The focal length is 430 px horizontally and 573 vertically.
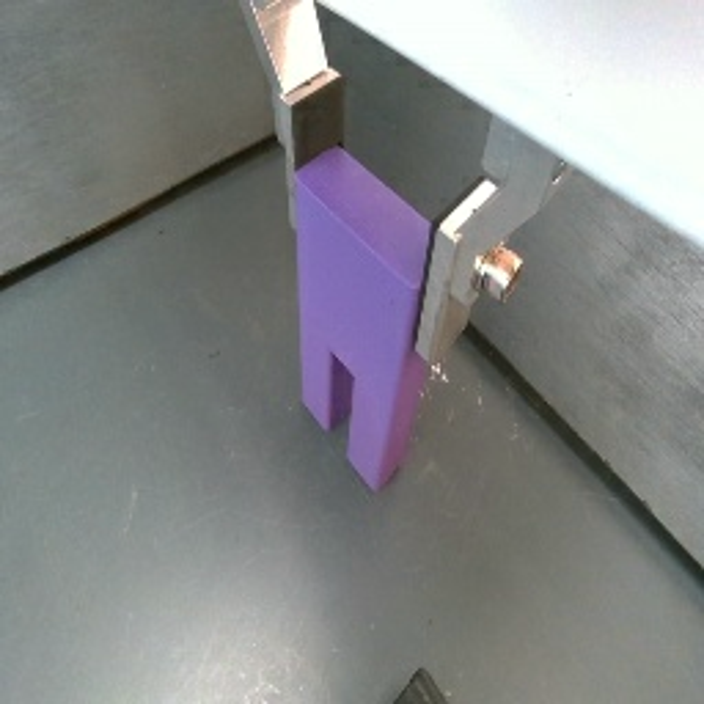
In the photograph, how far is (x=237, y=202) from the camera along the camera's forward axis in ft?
0.94

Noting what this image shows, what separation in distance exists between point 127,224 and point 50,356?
0.08m

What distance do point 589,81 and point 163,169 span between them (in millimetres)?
267

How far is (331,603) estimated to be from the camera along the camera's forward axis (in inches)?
6.84

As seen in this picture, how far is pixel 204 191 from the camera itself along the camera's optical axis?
289 mm

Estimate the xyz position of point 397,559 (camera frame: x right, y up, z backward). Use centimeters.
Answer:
(2.3, -6.5, -18.3)

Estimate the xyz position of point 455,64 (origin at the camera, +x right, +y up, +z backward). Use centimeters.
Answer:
(2.0, 3.8, -7.5)

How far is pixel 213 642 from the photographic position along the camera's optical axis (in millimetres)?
165

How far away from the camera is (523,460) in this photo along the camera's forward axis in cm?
20.8

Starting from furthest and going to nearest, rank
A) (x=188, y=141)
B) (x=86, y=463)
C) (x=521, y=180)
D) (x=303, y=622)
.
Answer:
(x=188, y=141) → (x=86, y=463) → (x=303, y=622) → (x=521, y=180)

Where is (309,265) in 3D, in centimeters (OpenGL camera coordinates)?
(-1.3, 2.5, -16.0)

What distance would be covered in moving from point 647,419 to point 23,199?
329 mm

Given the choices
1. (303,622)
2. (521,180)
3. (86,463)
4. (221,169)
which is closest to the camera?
(521,180)

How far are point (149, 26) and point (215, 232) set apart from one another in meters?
0.10

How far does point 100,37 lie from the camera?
0.817 ft

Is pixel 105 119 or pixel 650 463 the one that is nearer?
pixel 650 463

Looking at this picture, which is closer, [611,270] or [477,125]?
[611,270]

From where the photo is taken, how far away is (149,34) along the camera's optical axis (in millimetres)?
262

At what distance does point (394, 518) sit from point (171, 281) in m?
0.16

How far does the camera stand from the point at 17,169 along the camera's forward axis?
236mm

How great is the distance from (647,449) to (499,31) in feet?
0.58

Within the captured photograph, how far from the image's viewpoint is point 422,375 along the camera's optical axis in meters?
0.16

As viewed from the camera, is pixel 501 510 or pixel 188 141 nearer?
pixel 501 510
